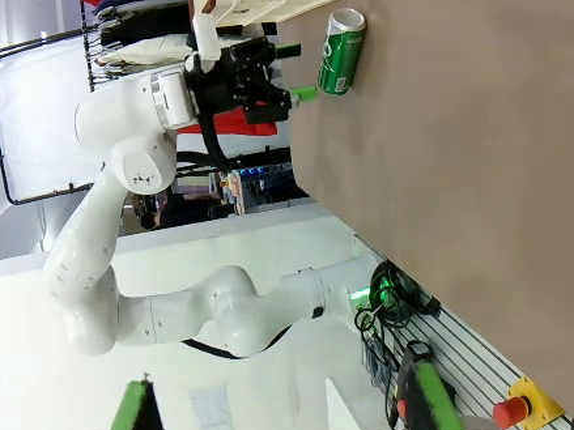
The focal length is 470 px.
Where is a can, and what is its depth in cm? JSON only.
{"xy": [347, 22], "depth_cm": 64.1}
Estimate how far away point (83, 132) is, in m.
0.617
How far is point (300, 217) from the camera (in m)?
2.279
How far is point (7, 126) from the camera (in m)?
2.407
